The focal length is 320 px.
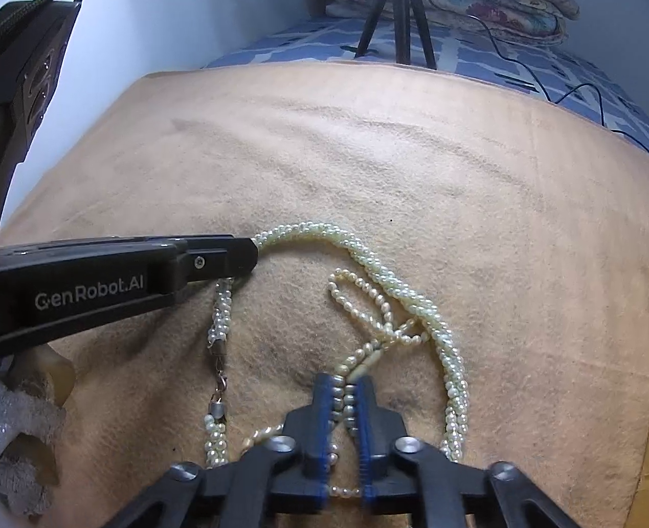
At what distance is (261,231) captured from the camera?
172 millimetres

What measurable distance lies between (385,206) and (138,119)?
13.66 inches

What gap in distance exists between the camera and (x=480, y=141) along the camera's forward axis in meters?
0.21

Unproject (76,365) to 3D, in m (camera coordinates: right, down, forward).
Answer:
(-0.142, 0.051, 0.131)

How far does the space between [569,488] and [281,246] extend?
0.596 ft

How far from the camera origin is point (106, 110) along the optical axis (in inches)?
14.55

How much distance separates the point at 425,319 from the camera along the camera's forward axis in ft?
0.42

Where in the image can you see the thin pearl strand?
(376,309)

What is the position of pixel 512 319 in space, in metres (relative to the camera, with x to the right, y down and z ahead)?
(0.087, 0.024, 0.126)

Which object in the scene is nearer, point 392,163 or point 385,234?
point 385,234

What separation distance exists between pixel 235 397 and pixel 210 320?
4.0 centimetres

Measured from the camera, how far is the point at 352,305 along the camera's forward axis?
138mm

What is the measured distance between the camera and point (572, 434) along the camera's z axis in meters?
0.09

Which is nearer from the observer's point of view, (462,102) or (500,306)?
(500,306)

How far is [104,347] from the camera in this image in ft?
0.45

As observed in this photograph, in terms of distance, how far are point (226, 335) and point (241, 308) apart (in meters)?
0.01

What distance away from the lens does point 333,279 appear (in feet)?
0.48

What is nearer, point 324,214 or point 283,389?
point 283,389
